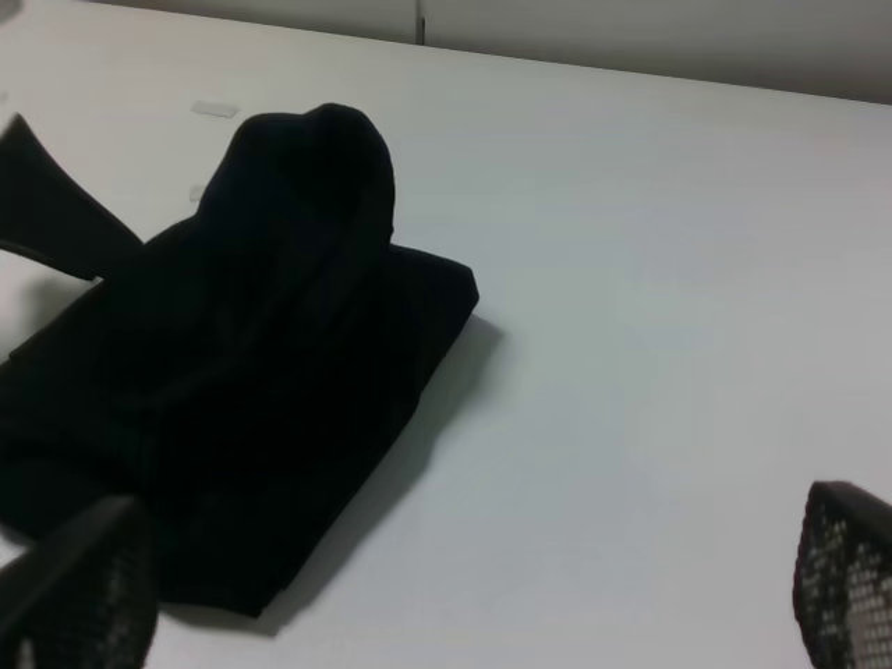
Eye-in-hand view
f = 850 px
From where the picture was taken, the shirt at (251, 349) is about 344 mm away.
Compared with the jaws, the shirt at (251, 349) is off to the left.
